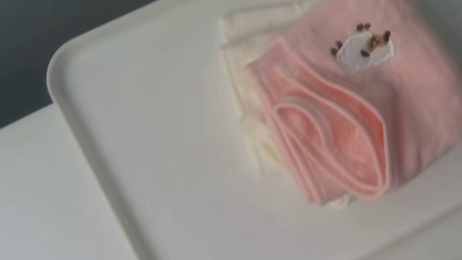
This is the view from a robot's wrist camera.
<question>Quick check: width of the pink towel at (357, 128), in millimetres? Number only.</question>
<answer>125</answer>
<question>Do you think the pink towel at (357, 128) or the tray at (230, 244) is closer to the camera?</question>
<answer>pink towel</answer>
